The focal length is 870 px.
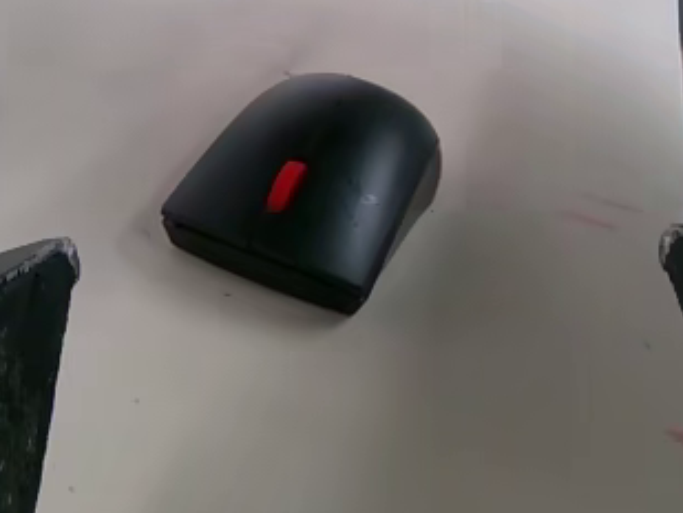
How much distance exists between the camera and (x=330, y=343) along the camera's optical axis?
207 mm

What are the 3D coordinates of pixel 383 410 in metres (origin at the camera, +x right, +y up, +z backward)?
(0.009, -0.033, -0.193)

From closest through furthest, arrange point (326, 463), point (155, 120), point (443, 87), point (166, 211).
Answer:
point (326, 463) → point (166, 211) → point (155, 120) → point (443, 87)

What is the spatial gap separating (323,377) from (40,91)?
15.1 cm

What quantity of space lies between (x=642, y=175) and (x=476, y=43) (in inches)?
4.98

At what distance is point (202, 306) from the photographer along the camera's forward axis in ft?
0.685

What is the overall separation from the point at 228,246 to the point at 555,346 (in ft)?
0.282

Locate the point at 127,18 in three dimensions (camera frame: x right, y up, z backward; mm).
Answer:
(-88, 98, -353)

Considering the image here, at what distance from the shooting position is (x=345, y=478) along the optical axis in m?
0.174

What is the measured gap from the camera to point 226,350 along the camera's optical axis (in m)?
0.198

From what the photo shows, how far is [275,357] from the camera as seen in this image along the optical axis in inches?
7.85

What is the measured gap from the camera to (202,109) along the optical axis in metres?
0.298

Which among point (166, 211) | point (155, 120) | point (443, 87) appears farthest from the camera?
point (443, 87)

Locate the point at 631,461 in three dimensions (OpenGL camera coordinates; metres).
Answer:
(0.063, -0.044, -0.198)

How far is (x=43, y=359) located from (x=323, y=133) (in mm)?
167

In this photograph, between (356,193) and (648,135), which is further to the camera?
(648,135)

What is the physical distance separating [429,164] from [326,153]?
40 millimetres

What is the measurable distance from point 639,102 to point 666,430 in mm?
236

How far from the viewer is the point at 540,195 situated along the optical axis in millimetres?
302

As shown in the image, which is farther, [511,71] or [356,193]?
[511,71]

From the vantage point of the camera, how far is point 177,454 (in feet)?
0.554

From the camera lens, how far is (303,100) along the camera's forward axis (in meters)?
0.265

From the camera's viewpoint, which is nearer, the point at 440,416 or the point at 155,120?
the point at 440,416
